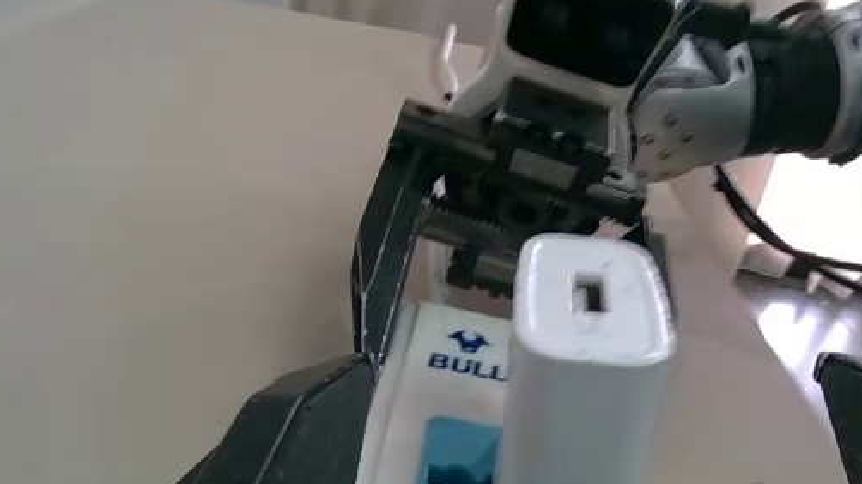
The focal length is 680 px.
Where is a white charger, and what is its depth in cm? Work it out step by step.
Pixel: (593, 333)
Edge pixels: (506, 399), (658, 415)
Span in the image = sqrt((658 - 506)**2 + (415 - 399)**2) = 153 px
True span ~ 2.4 cm
Distance = focal length * true span / span in the image = 680 * 2.4 / 153 = 10.7 cm
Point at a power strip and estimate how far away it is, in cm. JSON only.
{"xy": [445, 375], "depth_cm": 16.2}
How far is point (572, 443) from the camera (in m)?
0.109
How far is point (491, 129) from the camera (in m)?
0.193
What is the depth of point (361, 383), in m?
0.099
